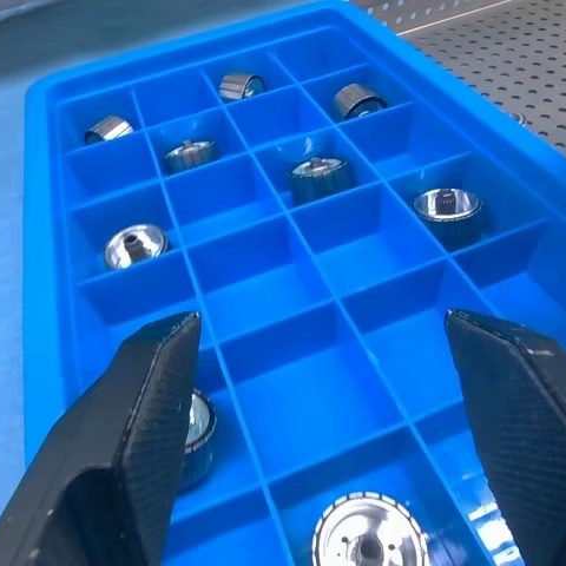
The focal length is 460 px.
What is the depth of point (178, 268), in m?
0.22
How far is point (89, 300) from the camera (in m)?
0.21
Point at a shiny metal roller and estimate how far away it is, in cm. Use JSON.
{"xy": [363, 530], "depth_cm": 14.1}
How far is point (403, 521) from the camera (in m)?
0.14
